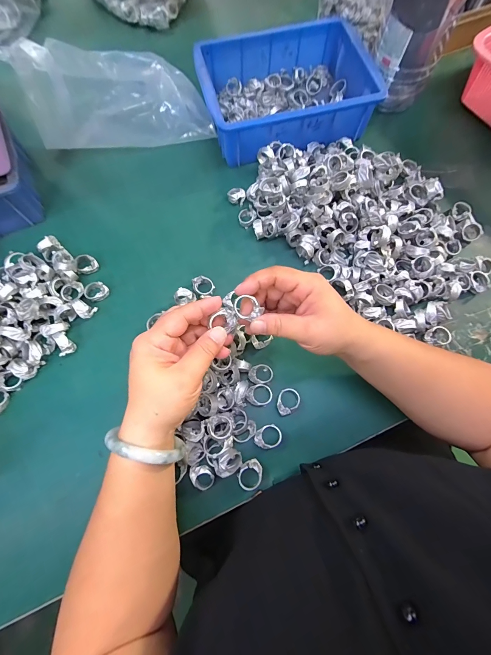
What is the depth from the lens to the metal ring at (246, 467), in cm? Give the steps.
Edges: (250, 459), (250, 491)
Real size across the view ~ 3.5 cm
Size in the image = 491 - 459 = 32 px
Focal length ~ 290 px
Distance from the camera = focal length * real size / size in the image = 290 * 3.5 / 32 = 31.7 cm
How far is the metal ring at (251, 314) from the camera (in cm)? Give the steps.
Edges: (233, 308), (264, 308)
Real size across the view ~ 2.8 cm
Size in the image = 264 - 233 = 31 px
Distance from the camera = focal length * real size / size in the image = 290 * 2.8 / 31 = 26.2 cm
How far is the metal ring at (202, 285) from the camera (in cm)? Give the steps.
Edges: (192, 286), (215, 286)
Real size across the view ~ 3.0 cm
Size in the image = 215 - 192 = 23 px
Distance from the camera = focal length * real size / size in the image = 290 * 3.0 / 23 = 37.8 cm
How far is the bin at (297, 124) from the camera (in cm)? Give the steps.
Edges: (207, 108), (378, 69)
Real size across the view ~ 27.1 cm
Size in the image = sqrt((378 - 207)**2 + (108 - 69)**2) = 175 px
Distance from the camera = focal length * real size / size in the image = 290 * 27.1 / 175 = 44.9 cm
